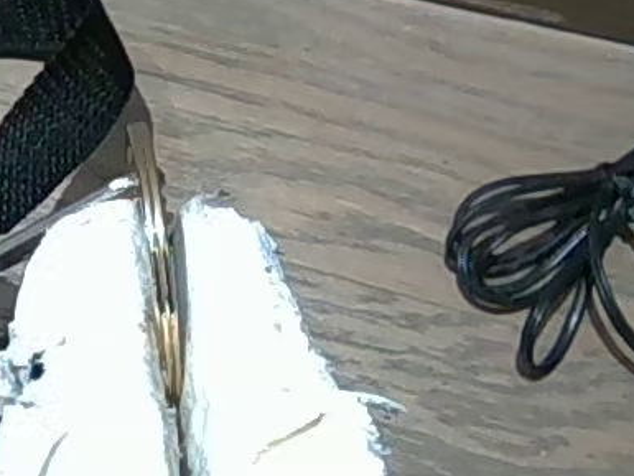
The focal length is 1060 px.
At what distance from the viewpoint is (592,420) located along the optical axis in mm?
312

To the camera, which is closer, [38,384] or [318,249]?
[38,384]

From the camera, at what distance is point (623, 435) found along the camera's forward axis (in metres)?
0.311

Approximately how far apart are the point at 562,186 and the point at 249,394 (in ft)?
0.809

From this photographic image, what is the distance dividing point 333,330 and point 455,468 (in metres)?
0.050

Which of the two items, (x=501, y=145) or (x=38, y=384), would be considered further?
(x=501, y=145)

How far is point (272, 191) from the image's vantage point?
327mm

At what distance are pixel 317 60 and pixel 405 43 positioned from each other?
2.8 cm

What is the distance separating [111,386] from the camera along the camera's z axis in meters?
0.092

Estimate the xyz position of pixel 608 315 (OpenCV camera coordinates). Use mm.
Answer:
(76, 22, 311)

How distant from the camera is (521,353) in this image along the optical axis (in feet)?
1.034

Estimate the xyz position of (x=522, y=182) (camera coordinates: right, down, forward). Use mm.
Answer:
(56, -15, 326)

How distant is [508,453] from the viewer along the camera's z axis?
0.305 m

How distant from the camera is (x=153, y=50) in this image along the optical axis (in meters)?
0.336

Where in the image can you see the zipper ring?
[158,269]

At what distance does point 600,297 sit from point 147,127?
139 millimetres

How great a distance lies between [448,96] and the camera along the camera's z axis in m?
0.343
